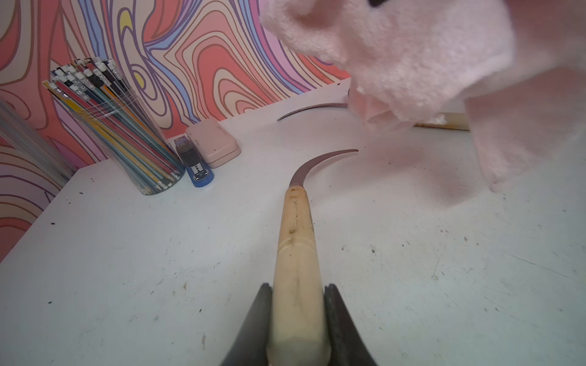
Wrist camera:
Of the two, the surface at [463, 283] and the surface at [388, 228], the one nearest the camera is the surface at [463, 283].
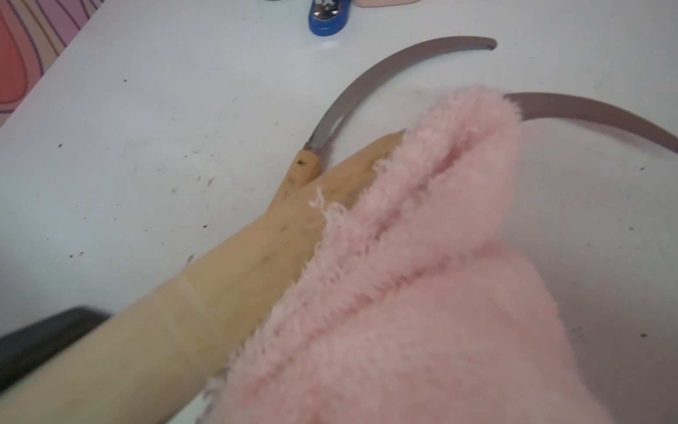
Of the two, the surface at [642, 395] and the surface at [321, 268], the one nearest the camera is the surface at [321, 268].
